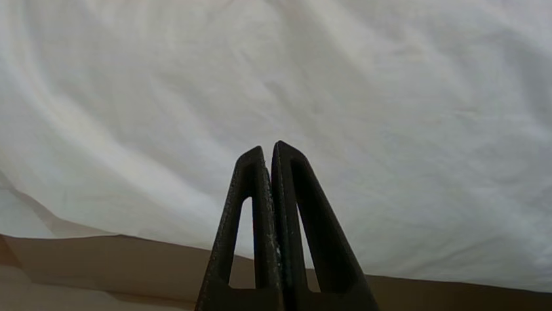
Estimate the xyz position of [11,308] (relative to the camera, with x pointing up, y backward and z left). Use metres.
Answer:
(-0.293, -0.751, 0.508)

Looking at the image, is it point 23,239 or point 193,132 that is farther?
point 23,239

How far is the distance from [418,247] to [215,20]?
277 mm

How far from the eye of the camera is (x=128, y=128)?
1.205 ft

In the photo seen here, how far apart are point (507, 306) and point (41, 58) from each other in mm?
735

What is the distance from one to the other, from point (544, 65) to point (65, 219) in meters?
0.433

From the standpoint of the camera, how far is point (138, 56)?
0.365 meters

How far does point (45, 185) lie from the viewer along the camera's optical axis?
356 millimetres

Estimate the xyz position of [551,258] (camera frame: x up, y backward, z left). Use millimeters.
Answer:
(-94, -405, -250)

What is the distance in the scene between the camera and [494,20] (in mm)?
380

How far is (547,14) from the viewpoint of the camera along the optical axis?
0.391 meters

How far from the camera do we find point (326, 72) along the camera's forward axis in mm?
378

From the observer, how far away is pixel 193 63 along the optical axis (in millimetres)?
372

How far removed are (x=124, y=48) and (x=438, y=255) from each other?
0.342m

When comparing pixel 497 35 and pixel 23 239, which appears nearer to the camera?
pixel 497 35

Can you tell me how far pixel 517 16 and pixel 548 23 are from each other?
0.084 feet

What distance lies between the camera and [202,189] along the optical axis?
0.379 meters

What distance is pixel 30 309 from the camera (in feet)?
2.461

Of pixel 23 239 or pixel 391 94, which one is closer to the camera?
pixel 391 94

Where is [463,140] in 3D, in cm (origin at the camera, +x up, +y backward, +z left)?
(1.2, -37.4, -15.7)

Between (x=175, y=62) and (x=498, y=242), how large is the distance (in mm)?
329
